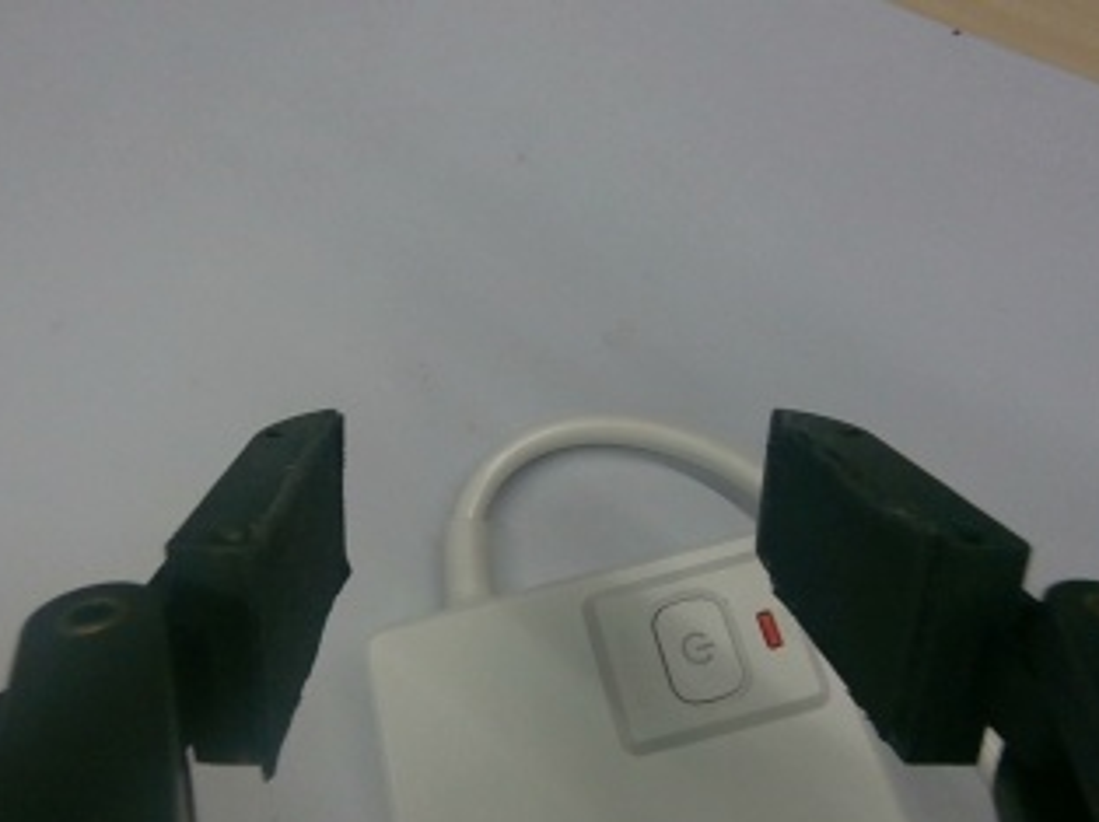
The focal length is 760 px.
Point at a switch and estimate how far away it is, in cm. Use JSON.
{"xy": [691, 624], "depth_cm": 13.6}
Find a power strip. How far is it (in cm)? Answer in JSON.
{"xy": [617, 704], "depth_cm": 13.3}
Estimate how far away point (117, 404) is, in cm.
19.6
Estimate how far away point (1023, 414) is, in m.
0.172
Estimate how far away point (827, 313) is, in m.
0.186
